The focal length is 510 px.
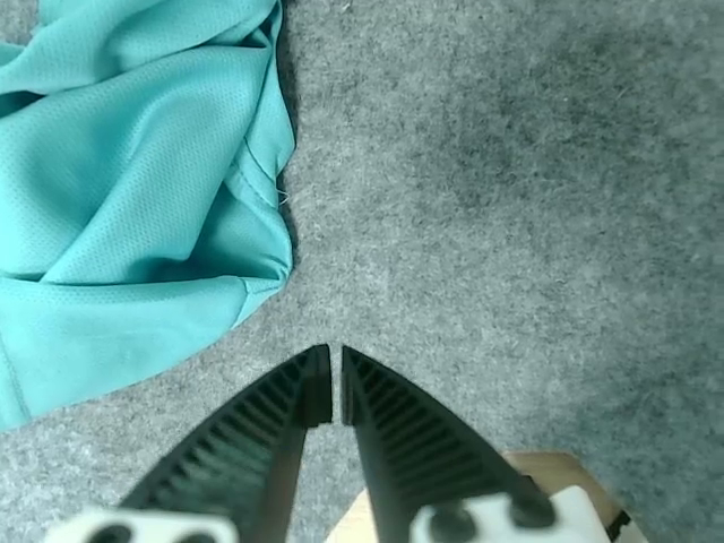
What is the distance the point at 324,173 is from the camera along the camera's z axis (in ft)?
0.69

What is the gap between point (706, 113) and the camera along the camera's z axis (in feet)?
0.65

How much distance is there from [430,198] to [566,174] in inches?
2.12

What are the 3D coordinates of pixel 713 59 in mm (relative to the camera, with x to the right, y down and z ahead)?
(135, -78, 192)

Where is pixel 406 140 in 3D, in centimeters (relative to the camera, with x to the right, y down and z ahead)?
(2.2, -5.0, 20.3)

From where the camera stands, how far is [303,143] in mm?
206

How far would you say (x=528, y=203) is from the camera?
8.21 inches

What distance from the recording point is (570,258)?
214mm

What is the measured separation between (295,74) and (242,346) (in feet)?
0.39

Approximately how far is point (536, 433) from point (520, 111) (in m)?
0.15

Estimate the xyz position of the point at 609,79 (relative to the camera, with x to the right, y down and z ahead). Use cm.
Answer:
(9.6, -7.0, 19.4)

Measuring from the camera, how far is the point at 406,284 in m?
0.22

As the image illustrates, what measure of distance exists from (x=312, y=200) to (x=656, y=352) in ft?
0.54

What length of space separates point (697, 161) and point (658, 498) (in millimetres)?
162

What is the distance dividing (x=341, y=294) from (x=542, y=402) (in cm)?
10.5

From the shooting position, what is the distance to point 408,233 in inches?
8.45

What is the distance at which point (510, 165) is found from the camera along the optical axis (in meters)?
0.20

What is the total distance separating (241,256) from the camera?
0.21m
